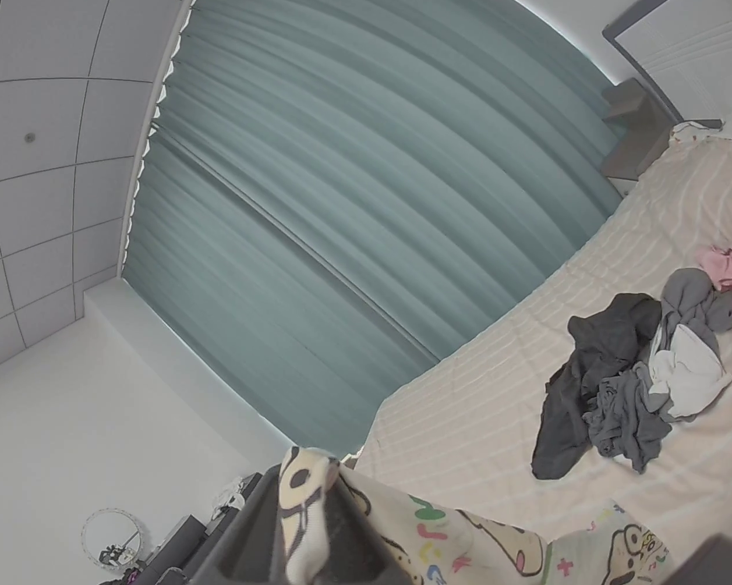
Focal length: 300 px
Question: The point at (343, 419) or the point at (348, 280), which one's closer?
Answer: point at (348, 280)

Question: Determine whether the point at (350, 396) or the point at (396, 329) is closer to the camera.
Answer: point at (396, 329)

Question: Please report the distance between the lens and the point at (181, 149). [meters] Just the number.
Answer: 1.73

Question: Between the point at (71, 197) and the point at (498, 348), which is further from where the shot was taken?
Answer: point at (71, 197)

